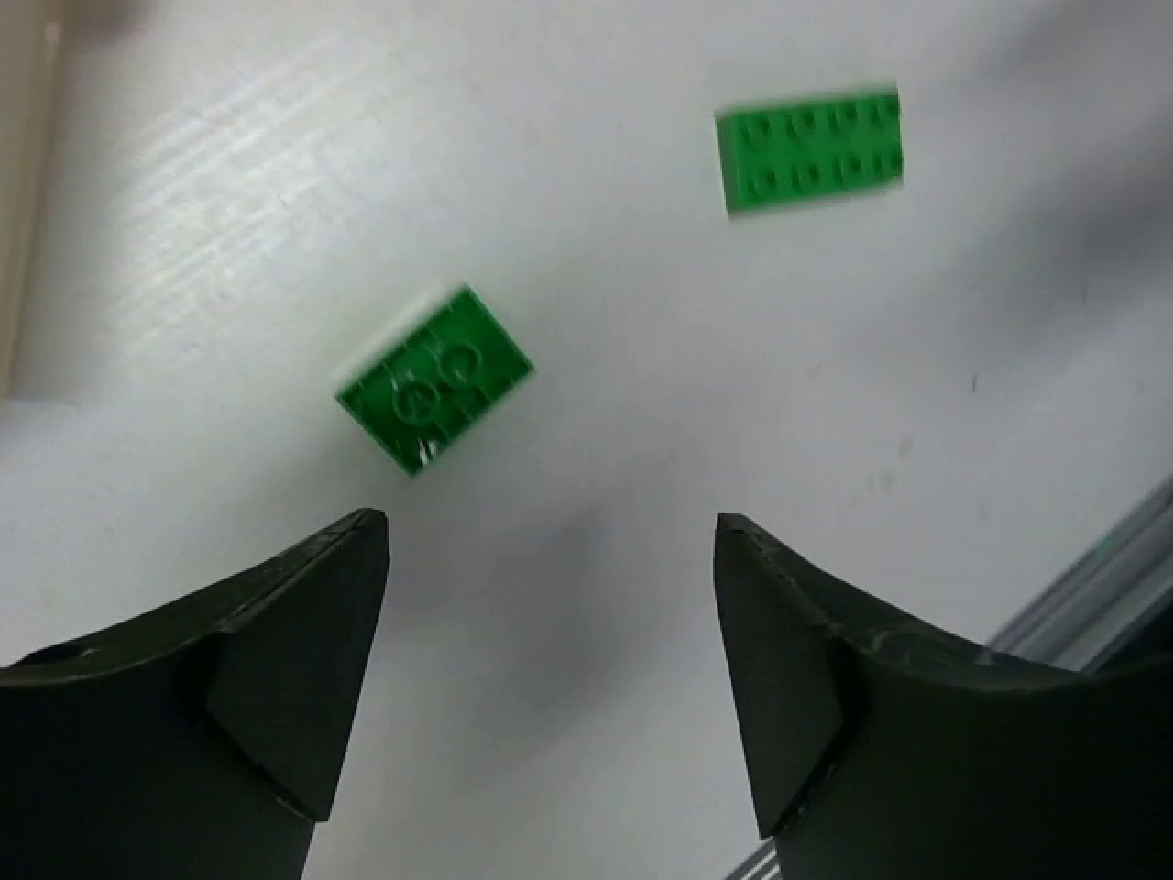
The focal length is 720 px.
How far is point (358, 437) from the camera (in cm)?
21.9
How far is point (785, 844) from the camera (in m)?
0.10
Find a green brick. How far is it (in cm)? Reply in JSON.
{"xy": [442, 376], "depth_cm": 20.2}
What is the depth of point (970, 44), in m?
0.25
